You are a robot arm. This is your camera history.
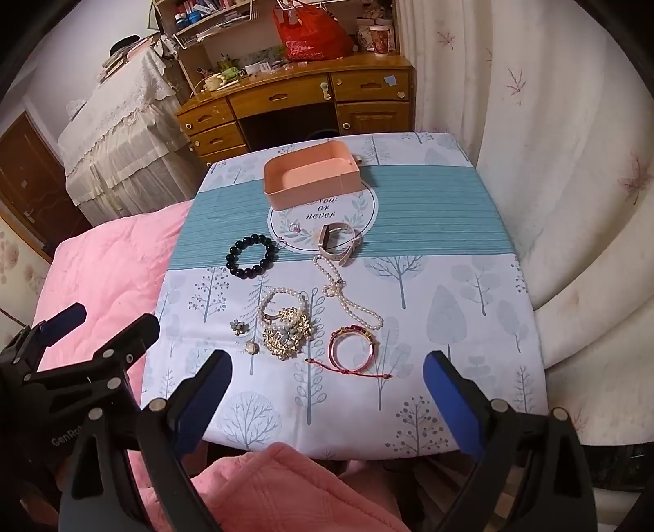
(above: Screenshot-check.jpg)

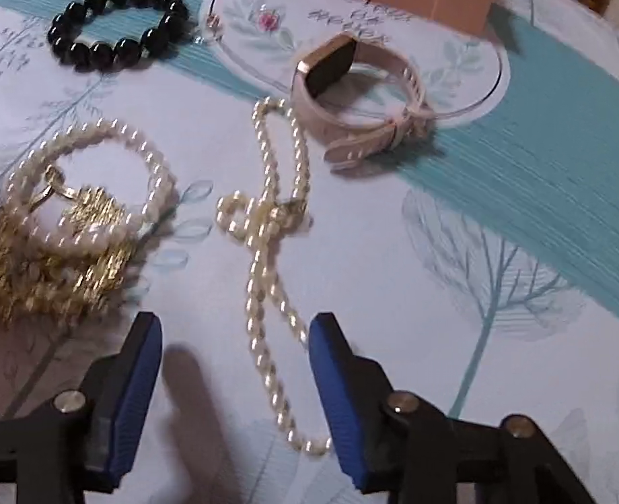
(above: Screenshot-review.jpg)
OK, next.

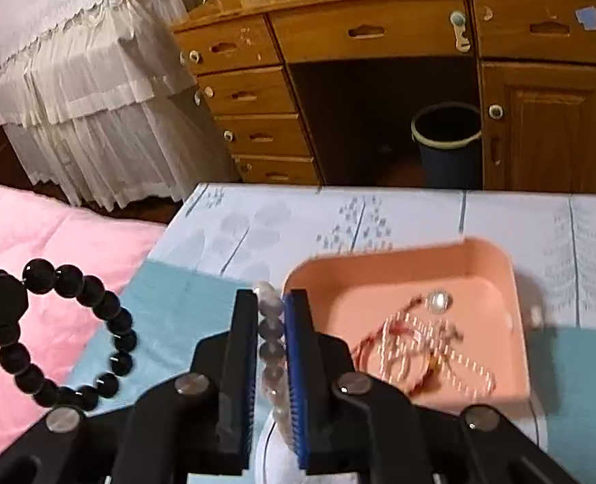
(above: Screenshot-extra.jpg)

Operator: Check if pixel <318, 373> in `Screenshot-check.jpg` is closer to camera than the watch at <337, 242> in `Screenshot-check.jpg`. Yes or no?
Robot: Yes.
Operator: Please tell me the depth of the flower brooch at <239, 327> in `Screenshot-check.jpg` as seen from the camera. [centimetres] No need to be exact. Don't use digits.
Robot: Thirty-six centimetres.
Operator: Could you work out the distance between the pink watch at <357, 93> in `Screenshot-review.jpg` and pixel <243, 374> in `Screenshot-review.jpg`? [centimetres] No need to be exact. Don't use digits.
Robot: Fourteen centimetres.
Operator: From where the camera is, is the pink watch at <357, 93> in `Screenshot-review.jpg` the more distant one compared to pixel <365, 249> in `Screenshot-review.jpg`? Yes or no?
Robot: Yes.
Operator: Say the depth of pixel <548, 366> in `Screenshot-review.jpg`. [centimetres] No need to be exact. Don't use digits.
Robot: Fourteen centimetres.
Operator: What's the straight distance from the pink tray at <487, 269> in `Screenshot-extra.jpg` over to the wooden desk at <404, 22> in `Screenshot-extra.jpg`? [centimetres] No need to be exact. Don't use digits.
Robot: Sixty-nine centimetres.
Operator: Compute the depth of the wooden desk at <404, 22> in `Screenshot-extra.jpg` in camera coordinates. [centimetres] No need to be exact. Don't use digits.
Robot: Seventy-nine centimetres.
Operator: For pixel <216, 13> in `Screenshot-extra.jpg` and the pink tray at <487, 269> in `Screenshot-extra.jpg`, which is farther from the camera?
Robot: Pixel <216, 13> in `Screenshot-extra.jpg`.
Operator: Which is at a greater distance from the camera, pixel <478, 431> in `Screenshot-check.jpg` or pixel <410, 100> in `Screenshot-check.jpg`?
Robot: Pixel <410, 100> in `Screenshot-check.jpg`.
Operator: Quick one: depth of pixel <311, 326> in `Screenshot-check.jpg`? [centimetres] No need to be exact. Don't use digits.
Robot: Thirty-four centimetres.
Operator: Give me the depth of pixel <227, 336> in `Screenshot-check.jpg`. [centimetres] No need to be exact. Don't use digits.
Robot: Thirty-six centimetres.
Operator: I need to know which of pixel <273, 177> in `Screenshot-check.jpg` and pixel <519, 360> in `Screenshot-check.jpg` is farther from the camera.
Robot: Pixel <273, 177> in `Screenshot-check.jpg`.
